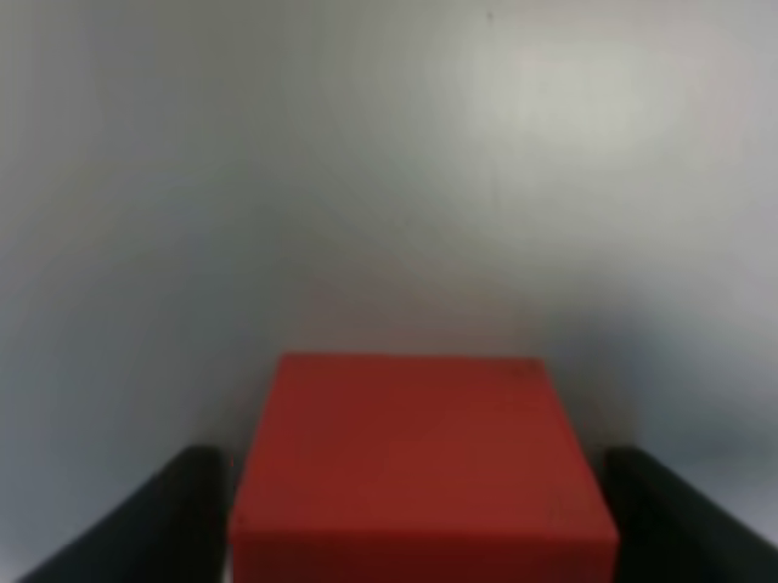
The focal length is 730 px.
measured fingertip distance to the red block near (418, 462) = 3 centimetres
